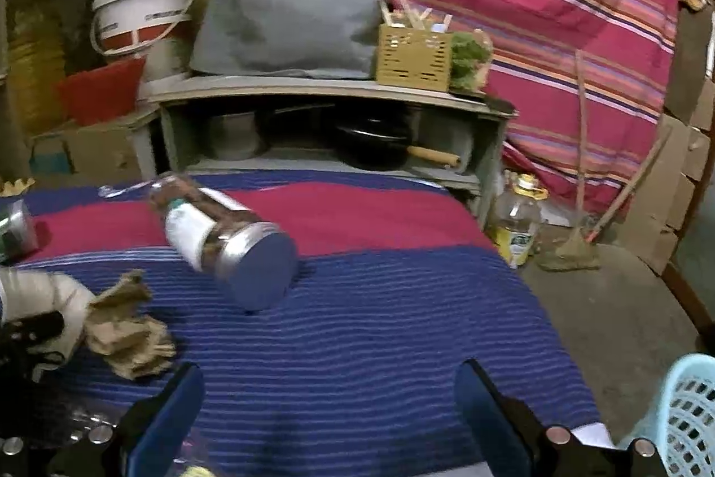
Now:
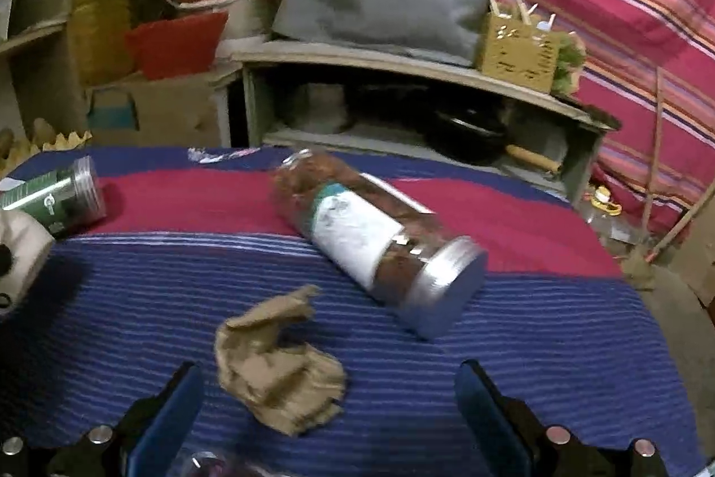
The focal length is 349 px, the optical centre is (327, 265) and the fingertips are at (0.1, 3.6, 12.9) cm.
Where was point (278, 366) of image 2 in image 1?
[123, 330]
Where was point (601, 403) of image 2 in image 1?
[428, 356]
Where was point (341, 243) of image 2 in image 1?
[180, 243]
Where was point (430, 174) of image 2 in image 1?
[289, 182]
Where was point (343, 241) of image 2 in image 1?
[181, 241]
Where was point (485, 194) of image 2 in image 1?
[337, 191]
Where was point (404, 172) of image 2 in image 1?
[264, 183]
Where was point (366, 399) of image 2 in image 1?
[195, 358]
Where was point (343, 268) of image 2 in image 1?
[189, 264]
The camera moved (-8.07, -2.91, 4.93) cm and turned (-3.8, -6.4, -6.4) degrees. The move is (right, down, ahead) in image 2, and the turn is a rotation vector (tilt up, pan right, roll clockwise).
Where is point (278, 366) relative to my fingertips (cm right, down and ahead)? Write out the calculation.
Same point in image 1: (123, 330)
Lens distortion: too large to triangulate
Estimated depth: about 13.9 cm
Right of the camera: about -2.0 cm
Down from the camera: about 4.2 cm
Offset = (right, down, depth) - fingertips = (-2.0, 4.2, 13.9) - (0.1, 3.6, 12.9) = (-2.1, 0.6, 1.0) cm
Would closing now pinch that exact spot? maybe
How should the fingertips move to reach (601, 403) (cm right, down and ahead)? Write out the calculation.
Same point in image 1: (428, 356)
Lens distortion: too large to triangulate
Estimated depth: about 14.0 cm
Right of the camera: about 15.5 cm
Down from the camera: about 7.8 cm
Offset = (right, down, depth) - fingertips = (15.5, 7.8, 14.0) - (0.1, 3.6, 12.9) = (15.4, 4.2, 1.1) cm
Would closing now pinch that exact spot? no
